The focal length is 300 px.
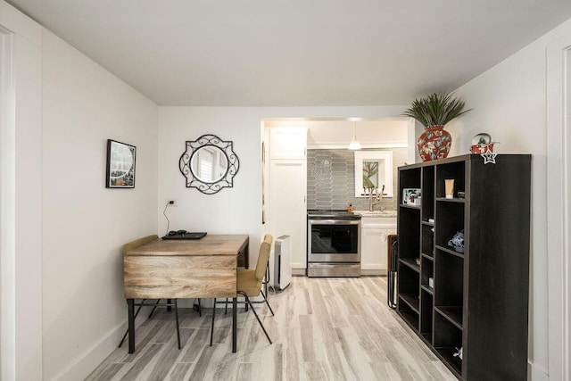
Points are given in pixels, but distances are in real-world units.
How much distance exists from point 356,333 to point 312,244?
1.85 meters

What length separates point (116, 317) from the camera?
268 cm

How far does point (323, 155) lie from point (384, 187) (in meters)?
1.20

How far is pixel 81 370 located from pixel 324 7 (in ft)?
9.58

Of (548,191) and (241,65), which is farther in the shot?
(241,65)

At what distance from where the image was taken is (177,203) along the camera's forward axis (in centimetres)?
357

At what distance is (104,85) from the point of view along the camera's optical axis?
247cm

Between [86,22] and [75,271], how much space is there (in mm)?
1660

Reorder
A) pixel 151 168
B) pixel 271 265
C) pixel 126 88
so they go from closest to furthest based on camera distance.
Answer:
pixel 126 88 → pixel 151 168 → pixel 271 265

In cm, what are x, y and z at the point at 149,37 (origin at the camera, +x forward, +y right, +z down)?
(192, -89, -99)

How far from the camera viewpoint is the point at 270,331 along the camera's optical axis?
9.48ft

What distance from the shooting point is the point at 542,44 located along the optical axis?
76.8 inches

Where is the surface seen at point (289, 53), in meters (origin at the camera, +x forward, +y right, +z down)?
(2.14, 0.03, -0.99)

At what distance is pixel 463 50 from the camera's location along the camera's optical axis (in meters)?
2.11

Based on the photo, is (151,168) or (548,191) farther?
(151,168)

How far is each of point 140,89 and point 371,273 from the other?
13.3 feet

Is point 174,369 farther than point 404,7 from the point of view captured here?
Yes

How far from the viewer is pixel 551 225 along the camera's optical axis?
1893 millimetres

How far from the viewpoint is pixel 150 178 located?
11.0 feet

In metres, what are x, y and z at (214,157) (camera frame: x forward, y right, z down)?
(3.56, -0.86, -0.40)

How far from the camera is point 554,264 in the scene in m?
1.87

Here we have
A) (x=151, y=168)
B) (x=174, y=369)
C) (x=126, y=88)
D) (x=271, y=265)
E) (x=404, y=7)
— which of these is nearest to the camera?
(x=404, y=7)

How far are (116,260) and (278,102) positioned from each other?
2.30 m
